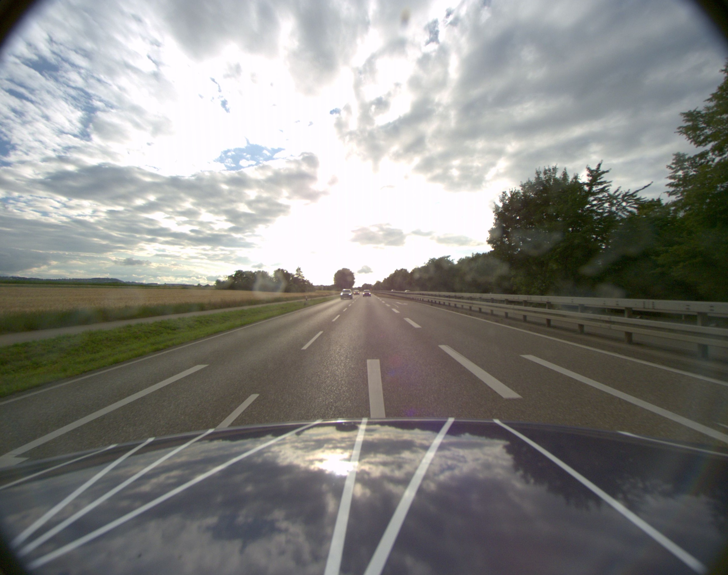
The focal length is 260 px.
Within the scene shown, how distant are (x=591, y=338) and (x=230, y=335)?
12.2 meters

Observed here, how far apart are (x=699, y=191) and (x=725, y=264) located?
4.58 metres

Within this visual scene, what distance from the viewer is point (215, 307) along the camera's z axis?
79.5 feet

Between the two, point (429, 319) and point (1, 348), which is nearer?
point (1, 348)

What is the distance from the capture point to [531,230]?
24226 millimetres

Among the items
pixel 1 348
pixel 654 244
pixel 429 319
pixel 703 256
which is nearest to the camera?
pixel 1 348

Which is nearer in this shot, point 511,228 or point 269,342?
point 269,342

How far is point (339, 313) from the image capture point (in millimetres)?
17949

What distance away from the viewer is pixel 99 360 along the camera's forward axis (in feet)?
22.7

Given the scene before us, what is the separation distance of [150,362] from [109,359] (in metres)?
1.81

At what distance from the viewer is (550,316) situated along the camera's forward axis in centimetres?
804

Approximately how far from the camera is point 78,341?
922 centimetres

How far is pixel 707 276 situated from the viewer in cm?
1462

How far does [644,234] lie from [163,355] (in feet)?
99.6

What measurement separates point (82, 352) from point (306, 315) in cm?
1013

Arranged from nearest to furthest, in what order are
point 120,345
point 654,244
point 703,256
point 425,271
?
1. point 120,345
2. point 703,256
3. point 654,244
4. point 425,271

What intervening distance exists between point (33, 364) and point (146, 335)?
4.21m

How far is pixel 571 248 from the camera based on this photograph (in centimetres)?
1957

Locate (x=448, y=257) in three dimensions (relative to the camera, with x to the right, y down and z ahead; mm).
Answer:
(22386, -8872, 68433)

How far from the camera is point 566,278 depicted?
2172 centimetres

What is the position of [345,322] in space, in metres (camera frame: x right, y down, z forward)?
(-0.99, 1.60, 12.59)

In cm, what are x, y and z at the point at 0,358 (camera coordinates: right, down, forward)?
(-1023, 190, 716)

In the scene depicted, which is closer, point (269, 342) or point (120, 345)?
point (269, 342)
